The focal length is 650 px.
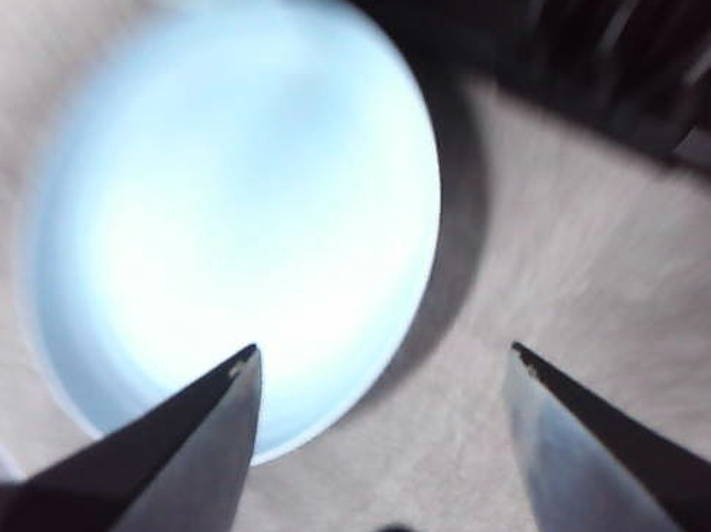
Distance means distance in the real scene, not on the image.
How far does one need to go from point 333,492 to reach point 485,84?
0.169m

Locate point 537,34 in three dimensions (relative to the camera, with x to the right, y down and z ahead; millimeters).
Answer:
(56, -71, 196)

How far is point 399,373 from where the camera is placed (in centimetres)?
25.0

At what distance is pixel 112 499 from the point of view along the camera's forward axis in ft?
0.248

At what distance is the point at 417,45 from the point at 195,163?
0.389 ft

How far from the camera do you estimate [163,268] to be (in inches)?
12.05

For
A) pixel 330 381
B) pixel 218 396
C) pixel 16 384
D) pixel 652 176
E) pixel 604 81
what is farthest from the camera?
pixel 16 384

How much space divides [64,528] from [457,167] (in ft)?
0.684

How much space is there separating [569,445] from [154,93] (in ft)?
0.886

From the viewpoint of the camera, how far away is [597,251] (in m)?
0.226

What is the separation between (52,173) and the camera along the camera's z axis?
0.308 m

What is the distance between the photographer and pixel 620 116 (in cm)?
20.0

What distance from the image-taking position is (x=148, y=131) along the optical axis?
31.4cm

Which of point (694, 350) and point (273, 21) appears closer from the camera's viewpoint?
point (694, 350)

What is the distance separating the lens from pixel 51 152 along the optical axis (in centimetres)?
30.8

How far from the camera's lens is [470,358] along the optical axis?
0.239 m

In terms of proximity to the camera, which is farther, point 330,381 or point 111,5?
point 111,5

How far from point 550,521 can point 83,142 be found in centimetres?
27.6

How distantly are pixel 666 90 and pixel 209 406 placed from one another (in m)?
0.170

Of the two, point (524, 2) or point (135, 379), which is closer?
point (524, 2)

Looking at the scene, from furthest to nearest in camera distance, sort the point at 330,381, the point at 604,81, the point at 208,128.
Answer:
the point at 208,128, the point at 330,381, the point at 604,81

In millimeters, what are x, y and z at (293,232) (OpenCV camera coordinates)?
(-26, -14, 279)

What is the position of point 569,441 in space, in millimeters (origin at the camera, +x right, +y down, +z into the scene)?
(32, 27, 99)
